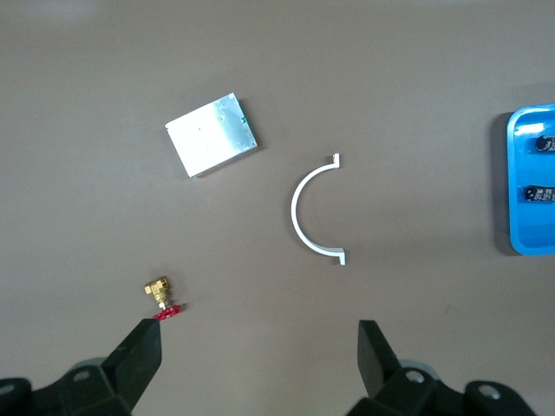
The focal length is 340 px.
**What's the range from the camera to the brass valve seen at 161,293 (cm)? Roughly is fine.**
Approx. 62 cm

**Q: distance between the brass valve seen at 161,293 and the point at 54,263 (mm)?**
Approx. 217 mm

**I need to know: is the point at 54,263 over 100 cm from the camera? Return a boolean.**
False

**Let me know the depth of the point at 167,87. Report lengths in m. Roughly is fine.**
Approx. 0.60 m

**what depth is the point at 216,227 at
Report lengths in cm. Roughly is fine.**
Approx. 63 cm

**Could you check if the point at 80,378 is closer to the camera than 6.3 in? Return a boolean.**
True

